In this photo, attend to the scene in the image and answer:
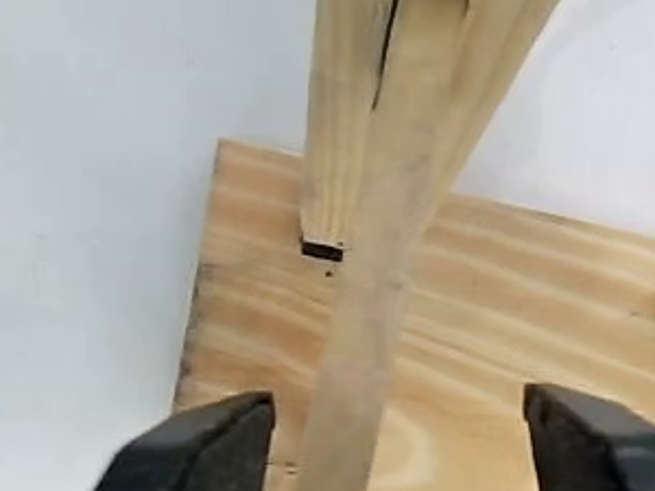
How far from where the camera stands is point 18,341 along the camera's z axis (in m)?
0.230

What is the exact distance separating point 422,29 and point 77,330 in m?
0.175

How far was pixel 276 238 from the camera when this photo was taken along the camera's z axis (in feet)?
0.728

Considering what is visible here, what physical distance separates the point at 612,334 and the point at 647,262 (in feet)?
0.096

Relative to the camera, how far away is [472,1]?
0.095m

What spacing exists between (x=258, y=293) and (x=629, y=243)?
131 millimetres

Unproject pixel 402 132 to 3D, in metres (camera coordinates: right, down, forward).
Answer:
(0.010, -0.015, 0.090)

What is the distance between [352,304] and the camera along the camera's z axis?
86mm

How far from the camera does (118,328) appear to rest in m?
0.229

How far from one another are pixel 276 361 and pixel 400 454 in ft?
0.172

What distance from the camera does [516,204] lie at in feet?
0.794

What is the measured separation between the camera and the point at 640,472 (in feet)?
0.204

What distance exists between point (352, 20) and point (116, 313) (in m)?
0.154

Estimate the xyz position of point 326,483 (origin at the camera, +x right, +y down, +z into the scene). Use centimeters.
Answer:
(0.0, 3.1, 8.3)

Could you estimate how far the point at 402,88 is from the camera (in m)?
0.092

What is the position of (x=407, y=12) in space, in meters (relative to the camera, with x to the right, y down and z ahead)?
(0.011, -0.031, 0.094)

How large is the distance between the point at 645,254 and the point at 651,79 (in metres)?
0.074

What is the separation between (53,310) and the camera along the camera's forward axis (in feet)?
0.757
